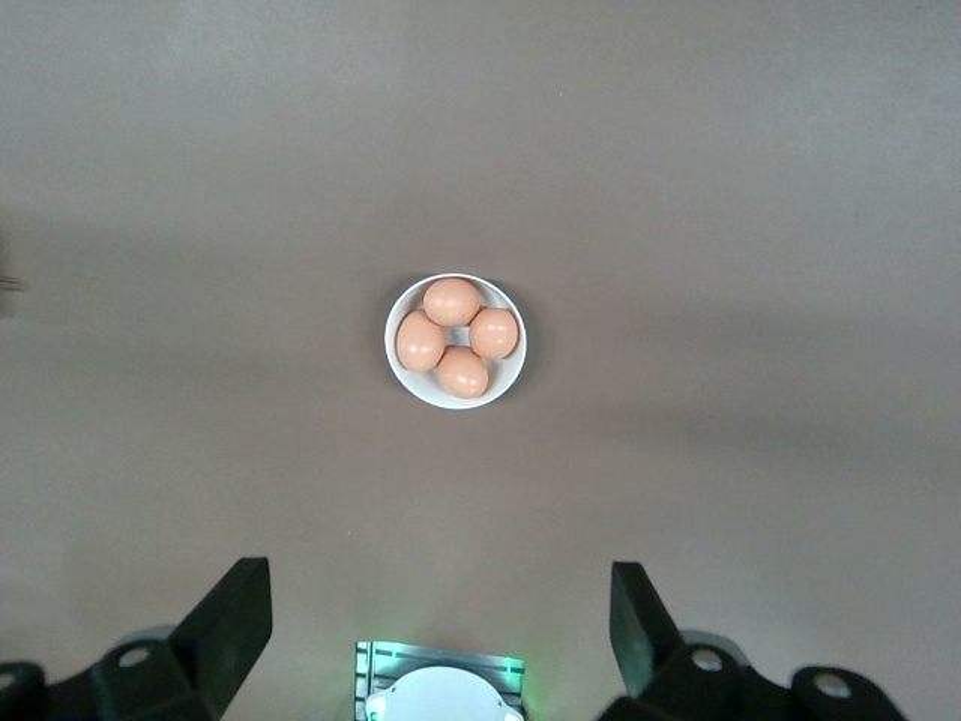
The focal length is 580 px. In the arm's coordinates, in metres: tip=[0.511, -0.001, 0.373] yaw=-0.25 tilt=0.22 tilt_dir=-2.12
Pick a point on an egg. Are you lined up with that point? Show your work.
Egg: at (452, 299)
Going straight down, the gripper lands at: (493, 303)
Offset right in the image ≈ -0.032 m
Offset up in the image ≈ 0.007 m
Image right, in the arm's axes = (cos(yaw), sin(yaw)) = (cos(-0.25), sin(-0.25)) = (0.969, -0.247)
Image up, in the arm's axes = (-sin(yaw), cos(yaw)) = (0.247, 0.969)
Move = offset right · image right + offset up · image up = -0.032 · (0.969, -0.247) + 0.007 · (0.247, 0.969) = (-0.029, 0.015) m
Goal = tip + move = (0.511, -0.001) + (-0.029, 0.015) = (0.482, 0.014) m
Distance to move = √((-0.029)² + 0.015²) = 0.033 m
Lined up (within 0.02 m)? 0.033 ≥ 0.02, so no
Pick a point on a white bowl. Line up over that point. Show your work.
White bowl: at (422, 383)
Going straight down, the gripper lands at: (493, 303)
Offset right in the image ≈ -0.061 m
Offset up in the image ≈ -0.069 m
Image right, in the arm's axes = (cos(yaw), sin(yaw)) = (cos(-0.25), sin(-0.25)) = (0.969, -0.247)
Image up, in the arm's axes = (-sin(yaw), cos(yaw)) = (0.247, 0.969)
Move = offset right · image right + offset up · image up = -0.061 · (0.969, -0.247) + (-0.069) · (0.247, 0.969) = (-0.076, -0.052) m
Goal = tip + move = (0.511, -0.001) + (-0.076, -0.052) = (0.435, -0.053) m
Distance to move = √((-0.076)² + (-0.052)²) = 0.092 m
Lined up already (within 0.02 m)? 0.092 ≥ 0.02, so no
